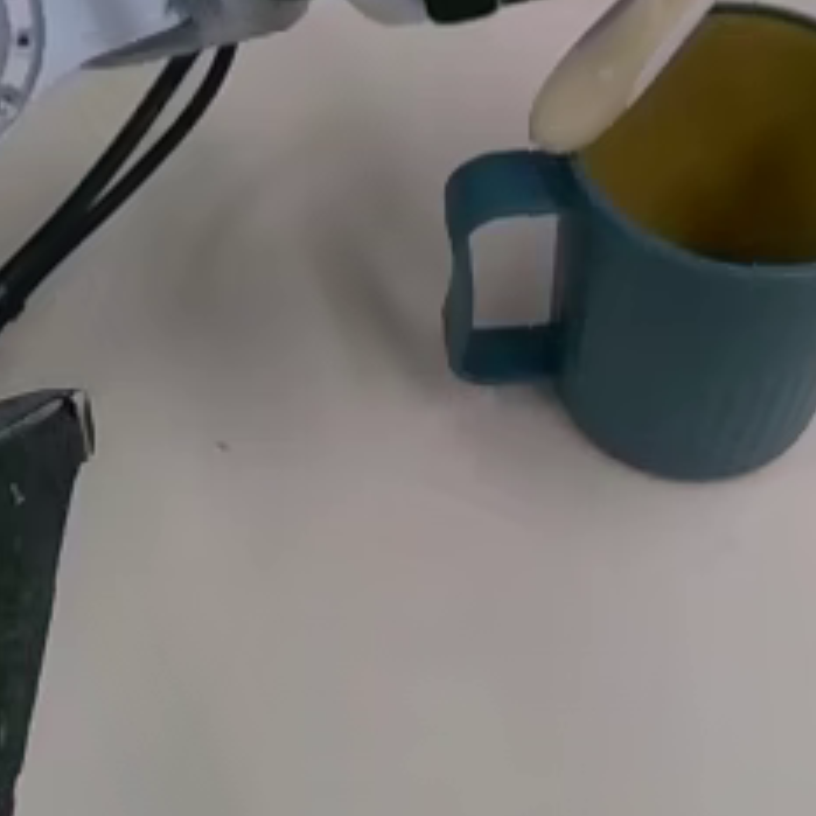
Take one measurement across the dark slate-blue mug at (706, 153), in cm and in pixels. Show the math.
True size ≈ 11.0 cm
Edges: (570, 415), (782, 9)
Size in pixels = sqrt((782 - 570)^2 + (415 - 9)^2) = 458 px
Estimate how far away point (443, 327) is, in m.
0.373
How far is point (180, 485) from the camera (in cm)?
34.1
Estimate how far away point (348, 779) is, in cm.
30.2
